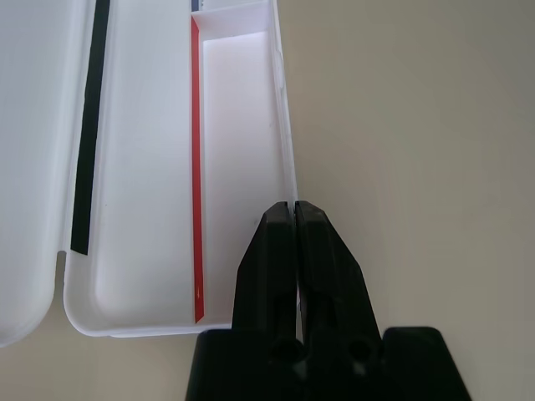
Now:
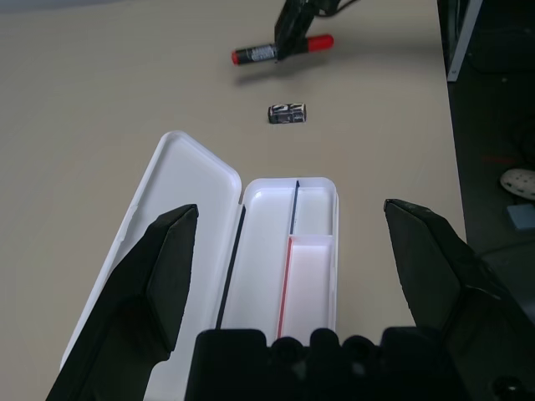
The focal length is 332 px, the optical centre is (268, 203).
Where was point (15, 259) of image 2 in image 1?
out of view
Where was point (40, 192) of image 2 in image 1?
out of view
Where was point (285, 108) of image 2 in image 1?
out of view
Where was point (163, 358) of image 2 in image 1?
on the gripper
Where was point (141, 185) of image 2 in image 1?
out of view
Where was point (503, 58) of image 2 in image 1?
out of view
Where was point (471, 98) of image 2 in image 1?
out of view
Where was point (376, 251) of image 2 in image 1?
[474, 25]
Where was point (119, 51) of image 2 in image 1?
out of view
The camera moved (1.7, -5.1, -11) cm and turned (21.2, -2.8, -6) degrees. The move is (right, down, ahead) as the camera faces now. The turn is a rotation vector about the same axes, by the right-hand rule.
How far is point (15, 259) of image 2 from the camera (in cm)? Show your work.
In image 1: out of view, so can't triangulate
Depth by eye ≈ 32.1 cm
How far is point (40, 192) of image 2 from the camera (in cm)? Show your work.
In image 1: out of view, so can't triangulate
Depth by eye ≈ 37.2 cm
